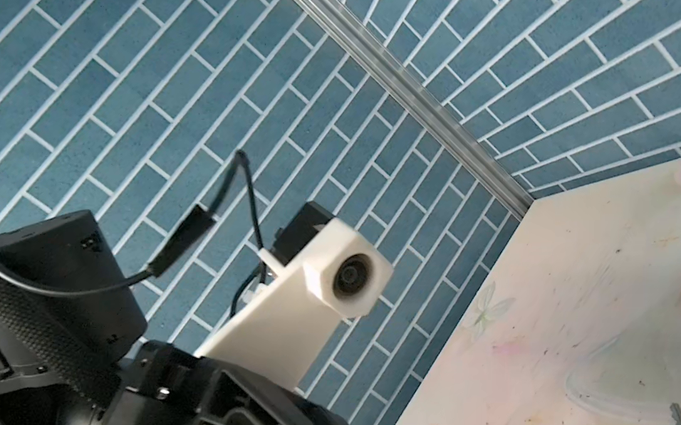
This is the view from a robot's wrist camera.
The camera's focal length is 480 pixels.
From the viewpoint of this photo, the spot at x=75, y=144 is 71.7 cm away.
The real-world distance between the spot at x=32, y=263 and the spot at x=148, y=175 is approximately 55.5 cm.
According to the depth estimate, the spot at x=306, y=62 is 80.1 cm from the camera.
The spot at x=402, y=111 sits 82.6 cm from the camera.
